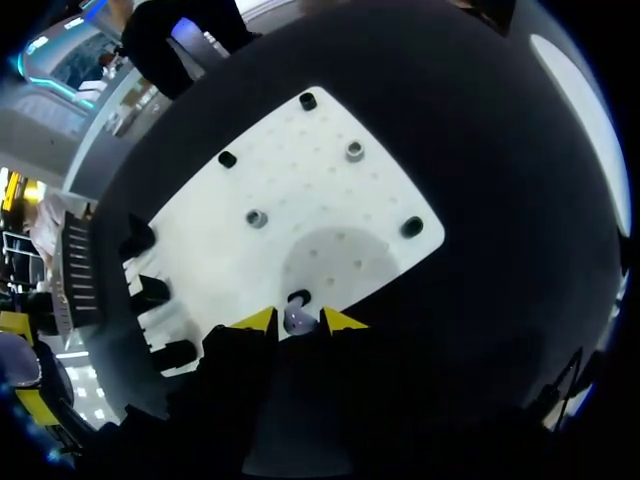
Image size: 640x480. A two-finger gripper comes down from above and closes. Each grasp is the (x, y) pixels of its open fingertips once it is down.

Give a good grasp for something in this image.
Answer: [[167, 332], [190, 376]]

